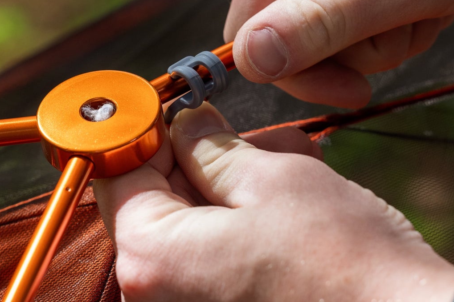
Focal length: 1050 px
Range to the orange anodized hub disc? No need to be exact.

roughly 35 centimetres

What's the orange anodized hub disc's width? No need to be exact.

roughly 4 centimetres

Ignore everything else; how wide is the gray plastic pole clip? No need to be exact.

roughly 2 centimetres

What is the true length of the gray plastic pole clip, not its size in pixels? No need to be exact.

roughly 3 centimetres

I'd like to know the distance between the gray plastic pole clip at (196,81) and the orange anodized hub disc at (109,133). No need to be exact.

roughly 4 centimetres

